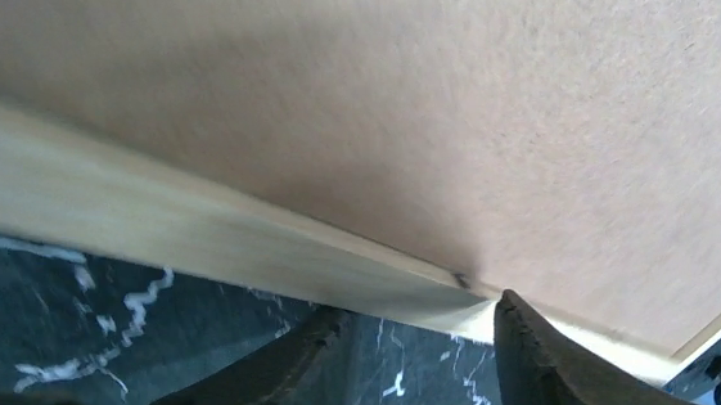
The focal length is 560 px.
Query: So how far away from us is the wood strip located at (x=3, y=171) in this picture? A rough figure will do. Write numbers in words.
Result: eight centimetres
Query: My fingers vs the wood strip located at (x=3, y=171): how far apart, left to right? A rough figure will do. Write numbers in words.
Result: left six centimetres
